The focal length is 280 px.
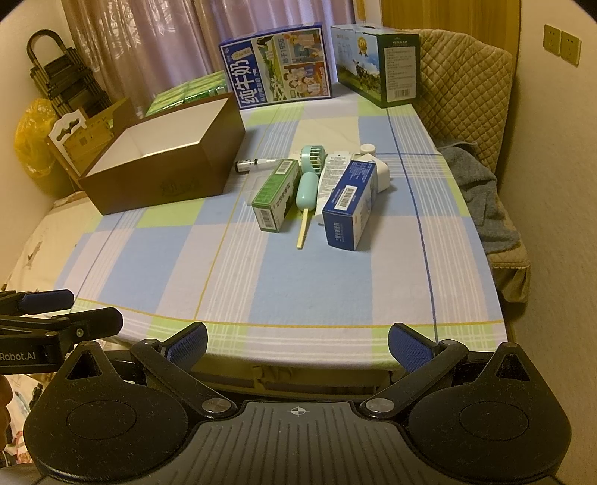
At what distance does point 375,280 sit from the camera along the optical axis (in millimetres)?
342

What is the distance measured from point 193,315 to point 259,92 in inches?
26.11

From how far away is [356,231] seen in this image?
0.353 metres

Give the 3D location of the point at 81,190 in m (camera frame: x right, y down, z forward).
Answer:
(-1.338, -0.414, 1.293)

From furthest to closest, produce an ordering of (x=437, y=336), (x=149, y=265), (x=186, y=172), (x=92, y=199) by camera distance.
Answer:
(x=92, y=199)
(x=186, y=172)
(x=149, y=265)
(x=437, y=336)

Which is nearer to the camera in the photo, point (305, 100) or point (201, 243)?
point (201, 243)

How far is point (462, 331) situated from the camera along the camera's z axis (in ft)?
0.907

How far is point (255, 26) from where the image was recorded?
123.4cm

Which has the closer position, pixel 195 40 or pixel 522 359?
pixel 522 359

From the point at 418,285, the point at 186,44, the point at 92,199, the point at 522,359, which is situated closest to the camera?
the point at 522,359

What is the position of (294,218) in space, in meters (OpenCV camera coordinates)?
(-0.008, -0.062, 0.433)

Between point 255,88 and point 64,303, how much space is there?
74.1 centimetres

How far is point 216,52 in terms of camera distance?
1280mm

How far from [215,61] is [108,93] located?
38.60 inches

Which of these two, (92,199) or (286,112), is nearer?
(92,199)

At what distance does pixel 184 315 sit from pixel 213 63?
167.6 cm

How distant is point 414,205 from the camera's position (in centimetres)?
41.1

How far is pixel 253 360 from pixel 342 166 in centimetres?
32.7

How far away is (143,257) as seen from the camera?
0.439 meters

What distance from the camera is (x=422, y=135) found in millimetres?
533

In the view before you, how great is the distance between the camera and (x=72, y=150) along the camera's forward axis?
1093mm

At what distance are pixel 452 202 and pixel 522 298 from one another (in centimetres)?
63.5

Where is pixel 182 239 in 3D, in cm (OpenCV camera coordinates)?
(-20.0, -3.2, 44.9)
